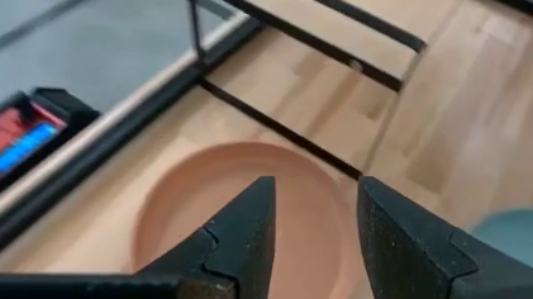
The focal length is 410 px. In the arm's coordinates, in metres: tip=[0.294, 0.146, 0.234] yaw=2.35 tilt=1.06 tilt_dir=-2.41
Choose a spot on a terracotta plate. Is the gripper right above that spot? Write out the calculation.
Terracotta plate: pixel (181, 224)
Going straight down, the gripper lands: below the image
Offset right in the image ~ -0.082 m
Offset up in the image ~ 0.109 m
Image right, in the arm's axes = (cos(yaw), sin(yaw)) = (cos(2.35), sin(2.35)) = (-0.703, 0.711)
Image up, in the arm's axes = (-sin(yaw), cos(yaw)) = (-0.711, -0.703)
Move = offset right * image right + offset up * image up = -0.082 * (-0.703, 0.711) + 0.109 * (-0.711, -0.703) = (-0.020, -0.135) m
Goal = tip + move = (0.294, 0.146) + (-0.020, -0.135) = (0.274, 0.011) m
Length of the move = sqrt((-0.020)**2 + (-0.135)**2) = 0.136 m
Lined up (within 0.02 m)? 0.136 >= 0.02, so no
